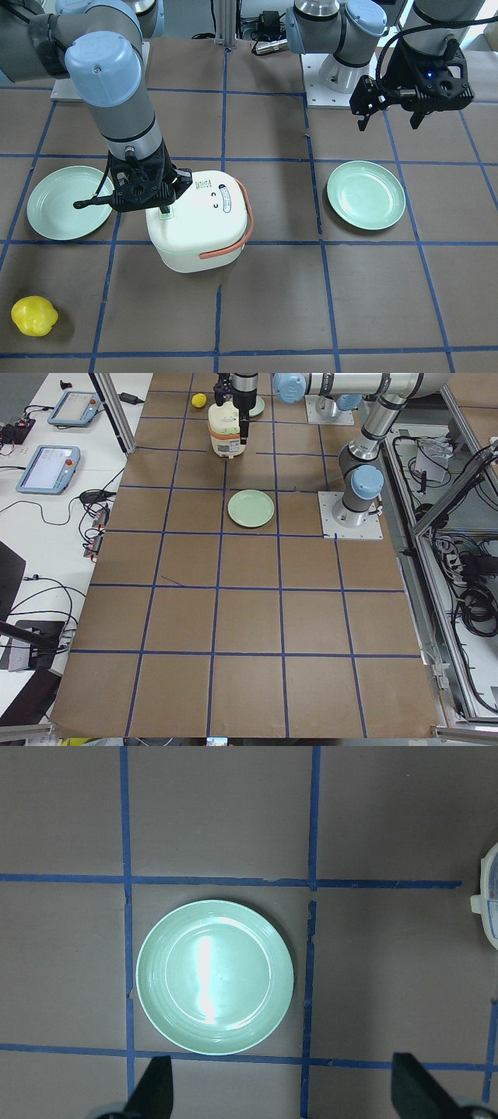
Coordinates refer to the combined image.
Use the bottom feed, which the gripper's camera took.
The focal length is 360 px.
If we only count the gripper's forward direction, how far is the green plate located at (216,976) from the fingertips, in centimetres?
About 32.3 cm.
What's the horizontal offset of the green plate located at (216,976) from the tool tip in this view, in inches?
My estimate is 2.5 in left.
